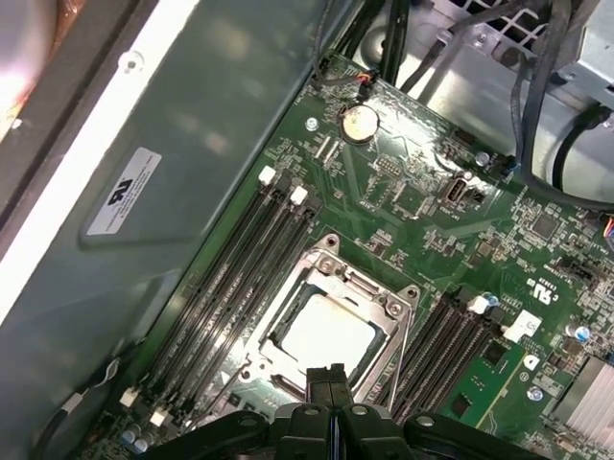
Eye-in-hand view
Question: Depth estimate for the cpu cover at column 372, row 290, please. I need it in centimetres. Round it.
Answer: 22 centimeters

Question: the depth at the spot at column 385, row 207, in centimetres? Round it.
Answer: 22 centimeters

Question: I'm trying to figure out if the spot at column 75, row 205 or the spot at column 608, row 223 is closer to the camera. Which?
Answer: the spot at column 75, row 205

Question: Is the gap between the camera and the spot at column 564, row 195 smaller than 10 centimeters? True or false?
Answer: false

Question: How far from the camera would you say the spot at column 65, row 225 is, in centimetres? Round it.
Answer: 8 centimeters

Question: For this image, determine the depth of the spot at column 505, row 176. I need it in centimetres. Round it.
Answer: 22 centimeters

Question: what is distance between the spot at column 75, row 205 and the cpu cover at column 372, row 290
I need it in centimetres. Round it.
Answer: 17 centimeters

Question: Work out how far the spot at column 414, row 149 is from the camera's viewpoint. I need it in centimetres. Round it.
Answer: 22 centimeters

